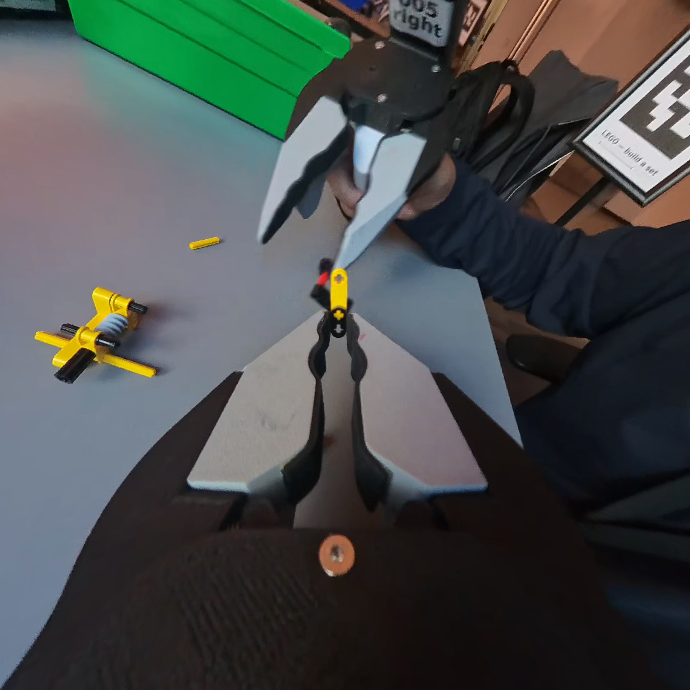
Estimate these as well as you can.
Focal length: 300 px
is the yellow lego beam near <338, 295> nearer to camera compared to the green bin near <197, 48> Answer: Yes.
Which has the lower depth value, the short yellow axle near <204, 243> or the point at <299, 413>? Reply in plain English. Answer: Of the short yellow axle near <204, 243> and the point at <299, 413>, the lower depth value goes to the point at <299, 413>.
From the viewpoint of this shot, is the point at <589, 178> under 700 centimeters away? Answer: Yes.
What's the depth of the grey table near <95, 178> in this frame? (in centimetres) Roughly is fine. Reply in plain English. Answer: The photo places the grey table near <95, 178> at a depth of 23 centimeters.
